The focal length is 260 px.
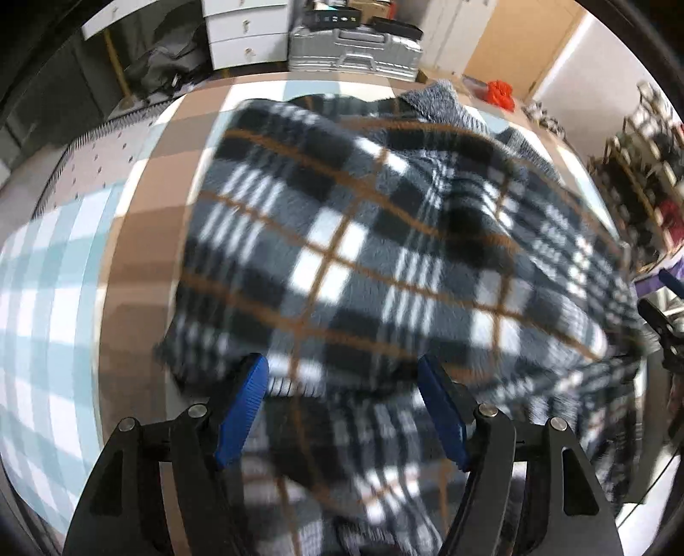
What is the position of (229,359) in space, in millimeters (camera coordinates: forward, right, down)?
(112, -51, 30)

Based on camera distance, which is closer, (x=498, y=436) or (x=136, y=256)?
(x=498, y=436)

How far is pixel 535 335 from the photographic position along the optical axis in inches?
5.38

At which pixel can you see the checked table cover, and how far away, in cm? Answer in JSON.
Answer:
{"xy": [141, 239], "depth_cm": 15.2}

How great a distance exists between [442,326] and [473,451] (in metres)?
0.082

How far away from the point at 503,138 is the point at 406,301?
0.203 meters

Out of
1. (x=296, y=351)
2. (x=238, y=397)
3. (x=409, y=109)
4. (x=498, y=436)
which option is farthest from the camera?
(x=409, y=109)

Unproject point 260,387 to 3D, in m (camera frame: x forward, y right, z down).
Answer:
(0.104, -0.034, 0.040)

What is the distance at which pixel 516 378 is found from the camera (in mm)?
133

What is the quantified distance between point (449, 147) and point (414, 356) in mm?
156

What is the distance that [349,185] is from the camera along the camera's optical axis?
140mm

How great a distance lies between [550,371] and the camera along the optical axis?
0.134 meters

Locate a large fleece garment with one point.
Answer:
[364, 256]

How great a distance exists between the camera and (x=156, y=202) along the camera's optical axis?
0.531ft

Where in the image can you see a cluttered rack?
[641,170]

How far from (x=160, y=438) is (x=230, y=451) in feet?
0.082

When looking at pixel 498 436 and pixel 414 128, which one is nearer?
pixel 498 436

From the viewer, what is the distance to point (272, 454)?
0.355 ft

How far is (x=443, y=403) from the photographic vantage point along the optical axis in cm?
8.6

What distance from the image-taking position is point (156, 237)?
15.3 centimetres

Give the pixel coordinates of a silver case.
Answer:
[354,46]
